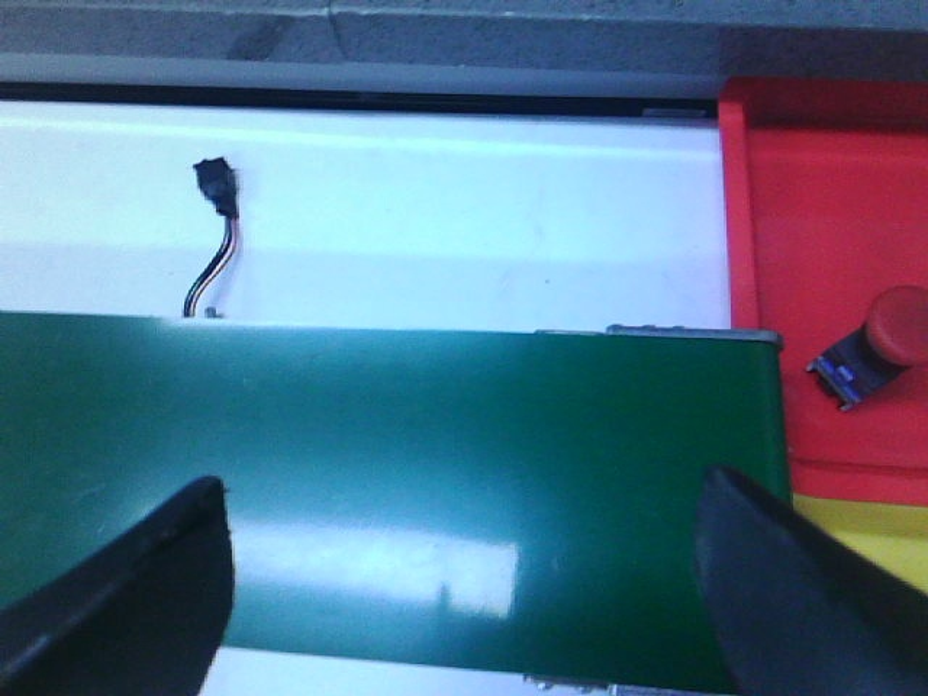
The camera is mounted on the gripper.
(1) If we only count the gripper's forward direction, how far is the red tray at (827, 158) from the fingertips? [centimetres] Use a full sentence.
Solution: Measured along the approach axis, the fingertips are short of the red tray at (827, 158) by 35.0 cm.
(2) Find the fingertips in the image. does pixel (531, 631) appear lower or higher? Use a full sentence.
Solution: In the image, pixel (531, 631) appears lower than the fingertips.
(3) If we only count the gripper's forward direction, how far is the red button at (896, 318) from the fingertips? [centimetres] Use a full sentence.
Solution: Measured along the approach axis, the fingertips are short of the red button at (896, 318) by 20.2 cm.
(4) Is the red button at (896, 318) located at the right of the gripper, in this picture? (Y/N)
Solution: Y
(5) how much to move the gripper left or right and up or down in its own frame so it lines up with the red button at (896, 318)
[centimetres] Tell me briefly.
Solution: Move 18.8 cm to the right and 3.5 cm down.
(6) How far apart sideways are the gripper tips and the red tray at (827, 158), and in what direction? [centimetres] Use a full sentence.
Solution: The arm's lateral step to align the jaws with the red tray at (827, 158) is 21.7 cm to the right.
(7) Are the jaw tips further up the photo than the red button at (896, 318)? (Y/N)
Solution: N.
